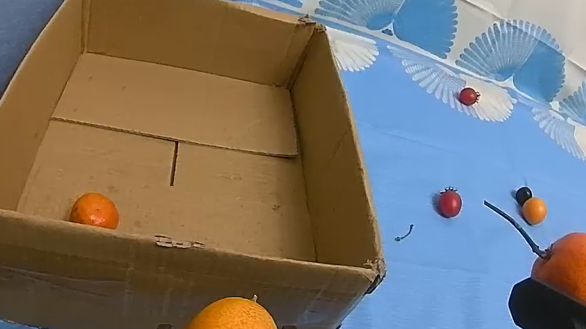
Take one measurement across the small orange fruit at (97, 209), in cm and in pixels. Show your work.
Physical size: about 3.7 cm
Opposite edges: (72, 205), (118, 213)
Size in pixels = sqrt((118 - 72)^2 + (213 - 205)^2) = 47 px
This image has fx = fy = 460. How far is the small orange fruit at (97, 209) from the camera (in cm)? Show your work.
Depth = focal length * physical size / size in pixels = 460 * 3.7 / 47 = 36.2 cm
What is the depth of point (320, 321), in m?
0.32
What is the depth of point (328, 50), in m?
0.46
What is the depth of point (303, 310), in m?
0.31
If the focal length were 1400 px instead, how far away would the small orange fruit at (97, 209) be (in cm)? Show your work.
Depth = focal length * physical size / size in pixels = 1400 * 3.7 / 47 = 110.2 cm
